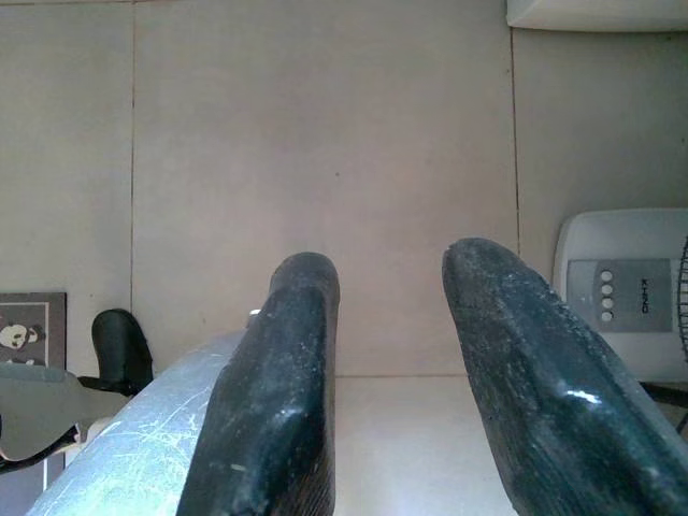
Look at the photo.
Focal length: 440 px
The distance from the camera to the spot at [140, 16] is 67.1 cm.
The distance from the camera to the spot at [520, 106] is 65.3 cm.
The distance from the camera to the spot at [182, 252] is 65.8 cm.
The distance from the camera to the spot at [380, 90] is 65.7 cm.
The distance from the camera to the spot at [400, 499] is 62.9 cm.
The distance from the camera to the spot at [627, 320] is 57.7 cm.
